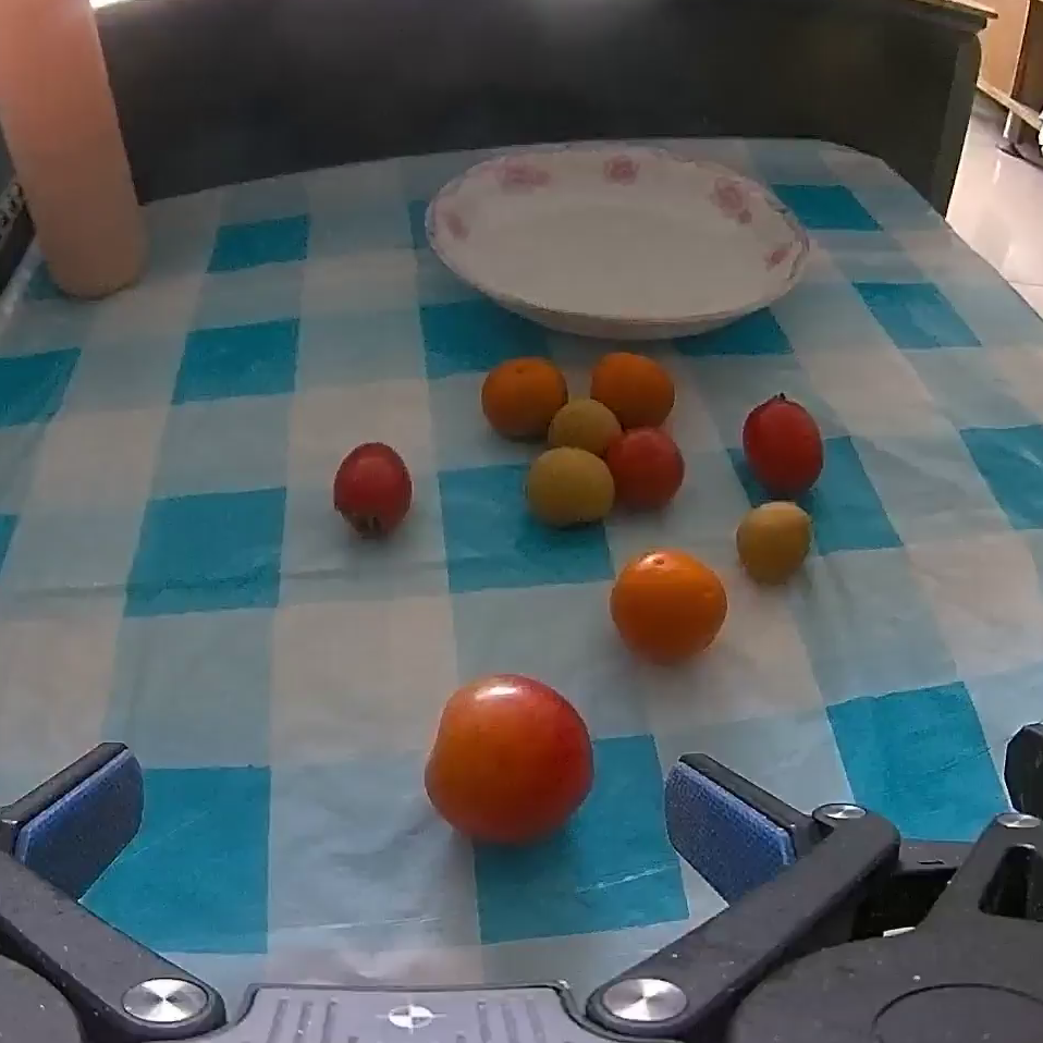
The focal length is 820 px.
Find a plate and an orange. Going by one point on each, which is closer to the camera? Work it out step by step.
Plate: at (596, 242), depth ≈ 38.3 cm
Orange: at (669, 600), depth ≈ 22.8 cm
Compare the depths: 22.8 < 38.3
Closer to the camera: orange
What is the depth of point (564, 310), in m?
0.303
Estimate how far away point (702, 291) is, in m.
0.351
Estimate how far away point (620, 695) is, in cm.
23.8
